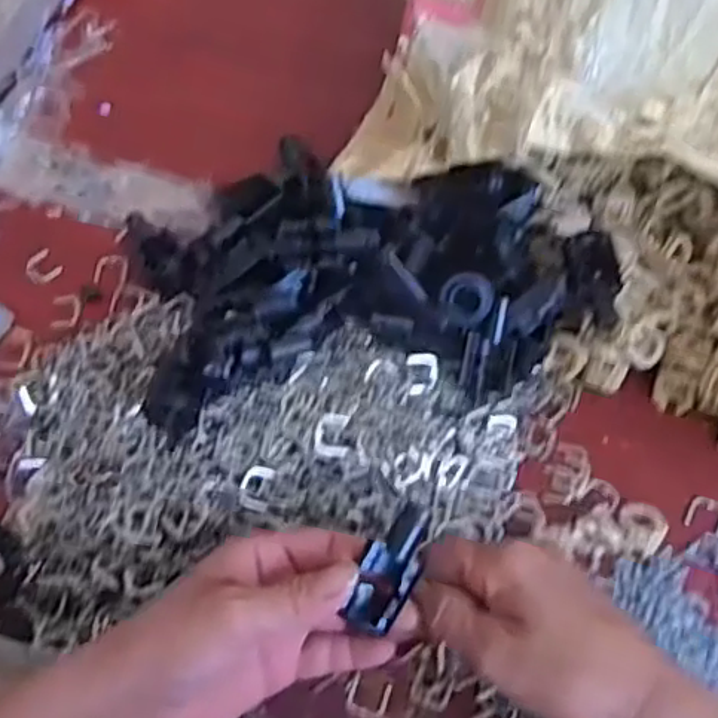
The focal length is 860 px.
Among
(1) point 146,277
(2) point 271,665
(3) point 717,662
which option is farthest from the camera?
(1) point 146,277

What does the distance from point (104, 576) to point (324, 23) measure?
1.332 feet

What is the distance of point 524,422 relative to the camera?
46.8cm

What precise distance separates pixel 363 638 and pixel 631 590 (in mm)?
143

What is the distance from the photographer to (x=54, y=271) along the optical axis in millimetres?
529

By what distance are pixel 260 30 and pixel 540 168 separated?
0.258 metres

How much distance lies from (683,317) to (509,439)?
12.0 centimetres

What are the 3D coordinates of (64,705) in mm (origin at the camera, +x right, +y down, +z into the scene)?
(-108, 127, 324)

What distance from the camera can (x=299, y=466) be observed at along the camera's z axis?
1.397ft

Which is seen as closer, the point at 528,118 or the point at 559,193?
the point at 528,118

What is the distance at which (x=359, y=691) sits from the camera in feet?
1.365

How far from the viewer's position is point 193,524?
0.411m

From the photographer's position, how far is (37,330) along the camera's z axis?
513 millimetres

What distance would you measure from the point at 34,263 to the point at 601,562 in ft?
1.216

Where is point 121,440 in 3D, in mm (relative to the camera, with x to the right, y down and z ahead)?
(-118, 40, 434)

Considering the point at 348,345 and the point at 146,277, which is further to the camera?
the point at 146,277

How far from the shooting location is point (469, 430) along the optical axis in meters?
0.458

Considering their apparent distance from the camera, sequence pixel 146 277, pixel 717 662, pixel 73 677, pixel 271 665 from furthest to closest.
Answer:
pixel 146 277 > pixel 717 662 > pixel 271 665 > pixel 73 677

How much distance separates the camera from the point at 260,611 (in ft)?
1.080

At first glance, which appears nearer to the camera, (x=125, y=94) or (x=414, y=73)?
(x=414, y=73)

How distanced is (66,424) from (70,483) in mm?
34

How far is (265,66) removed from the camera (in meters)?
0.599

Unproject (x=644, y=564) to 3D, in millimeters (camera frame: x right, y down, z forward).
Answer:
(145, 104, 432)
